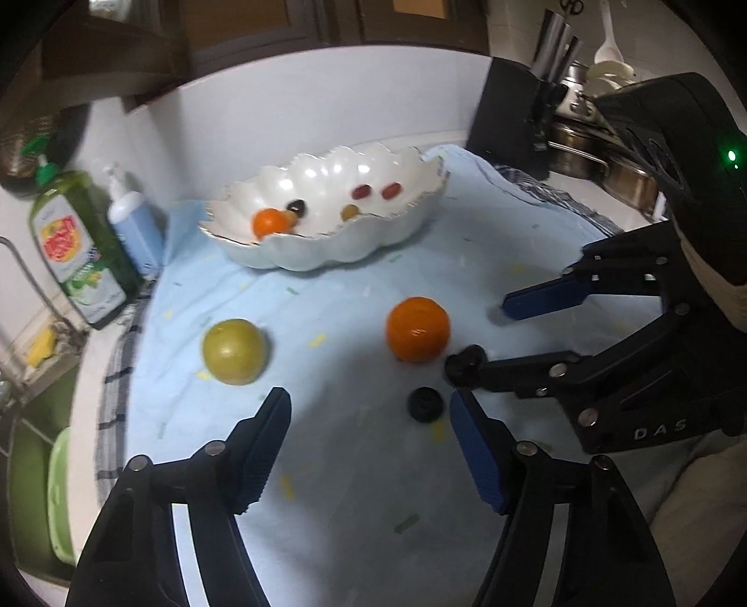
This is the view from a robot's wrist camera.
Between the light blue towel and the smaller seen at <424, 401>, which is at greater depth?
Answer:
That would be the smaller.
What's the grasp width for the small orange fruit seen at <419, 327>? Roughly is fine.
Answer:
That'd be about 4 centimeters.
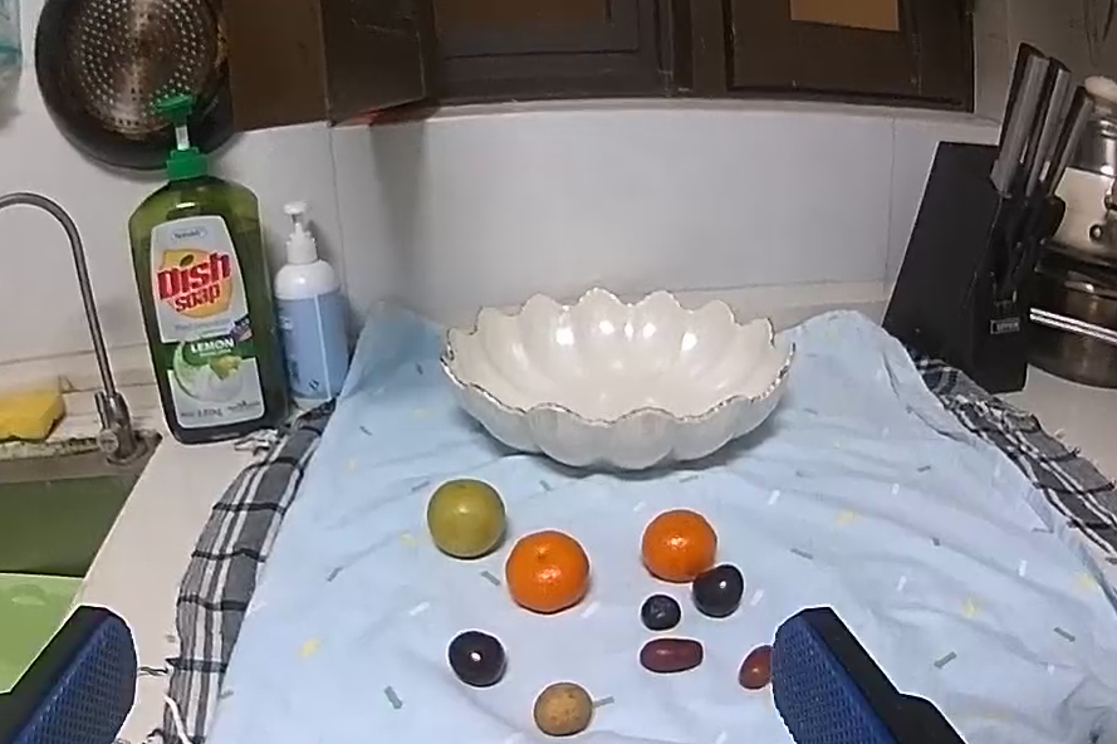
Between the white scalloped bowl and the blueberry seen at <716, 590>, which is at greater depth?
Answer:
That would be the white scalloped bowl.
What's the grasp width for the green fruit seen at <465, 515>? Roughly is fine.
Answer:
That'd be about 5 centimeters.
